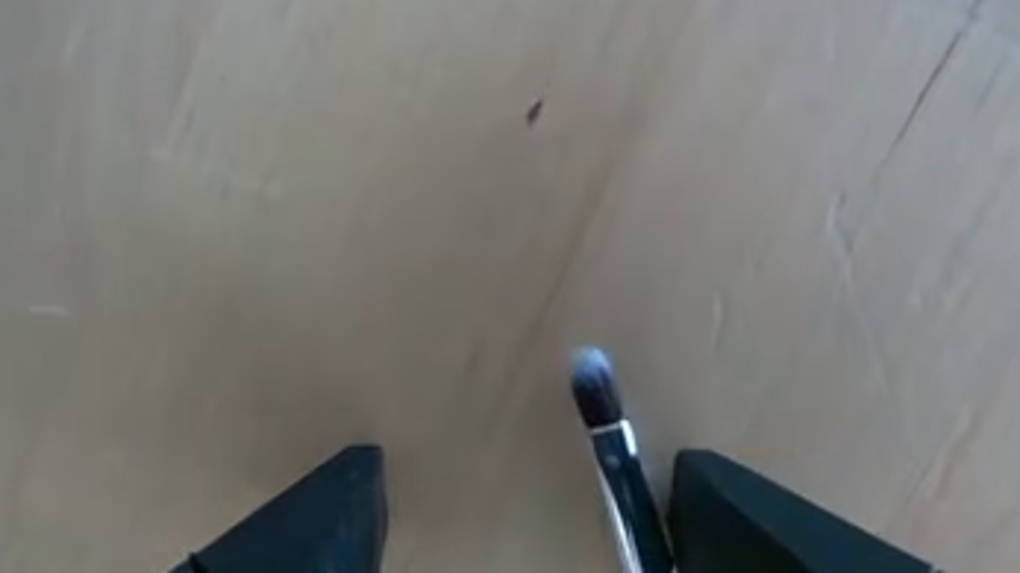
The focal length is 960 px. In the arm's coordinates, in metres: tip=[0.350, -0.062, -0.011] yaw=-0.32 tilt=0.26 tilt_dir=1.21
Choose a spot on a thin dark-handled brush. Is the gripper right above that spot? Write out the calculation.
Thin dark-handled brush: pixel (630, 515)
Going straight down, the gripper lands at: (526, 487)
Error right in the picture ≈ 0.011 m
Error up in the picture ≈ -0.002 m
Picture right, in the arm's axes = (cos(yaw), sin(yaw)) = (cos(-0.32), sin(-0.32)) = (0.949, -0.315)
Picture up, in the arm's axes = (-sin(yaw), cos(yaw)) = (0.315, 0.949)
Move = error right × picture right + error up × picture up = 0.011 × (0.949, -0.315) + (-0.002) × (0.315, 0.949) = (0.010, -0.005) m
Target = tip + move = (0.350, -0.062) + (0.010, -0.005) = (0.360, -0.067) m
Distance to move = √(0.010² + (-0.005)²) = 0.011 m
Lined up (within 0.02 m)? 0.011 < 0.02, so yes
